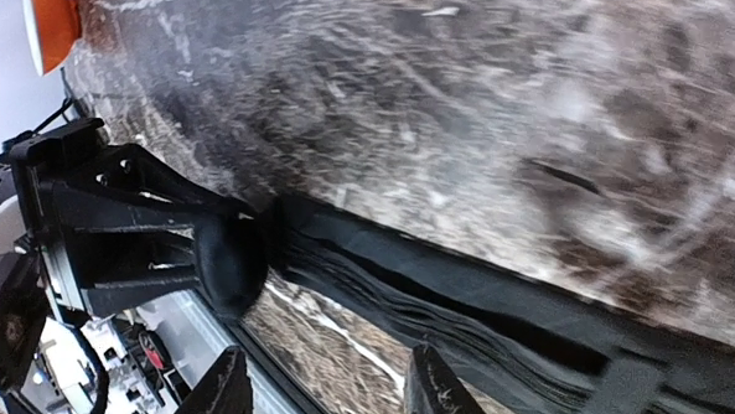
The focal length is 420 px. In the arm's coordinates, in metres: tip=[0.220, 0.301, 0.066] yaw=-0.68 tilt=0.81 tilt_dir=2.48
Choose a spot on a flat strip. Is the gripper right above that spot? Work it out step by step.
Flat strip: pixel (500, 311)
Where the gripper would land: (452, 263)
Error right in the image ≈ 0.021 m
Error up in the image ≈ -0.008 m
Image right, in the arm's axes = (cos(yaw), sin(yaw)) = (cos(-0.68), sin(-0.68)) = (0.778, -0.629)
Image up, in the arm's axes = (-sin(yaw), cos(yaw)) = (0.629, 0.778)
Move = error right × image right + error up × image up = 0.021 × (0.778, -0.629) + (-0.008) × (0.629, 0.778) = (0.011, -0.019) m
New position = tip + move = (0.220, 0.301) + (0.011, -0.019) = (0.231, 0.282) m
Distance to move = √(0.011² + (-0.019)²) = 0.022 m
Lined up (within 0.02 m)? 0.022 ≥ 0.02, so no
